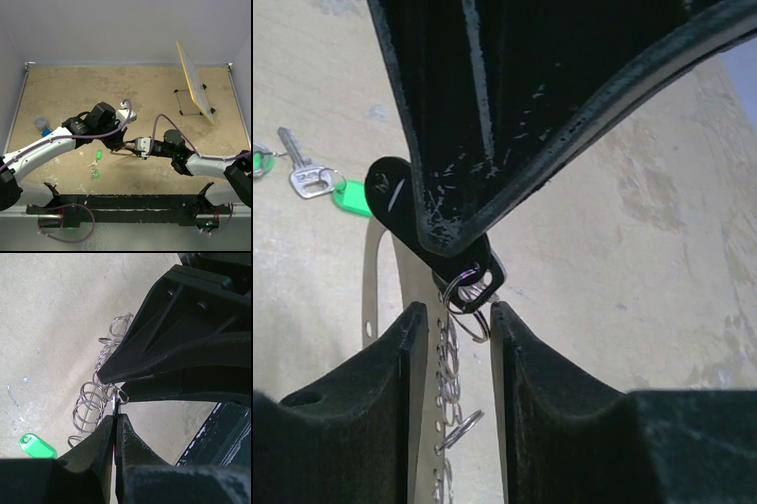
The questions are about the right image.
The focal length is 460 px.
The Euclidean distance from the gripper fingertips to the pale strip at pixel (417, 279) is 17 millimetres.
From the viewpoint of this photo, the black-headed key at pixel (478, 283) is 135 millimetres away.
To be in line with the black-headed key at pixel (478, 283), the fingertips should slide 6 millimetres right.
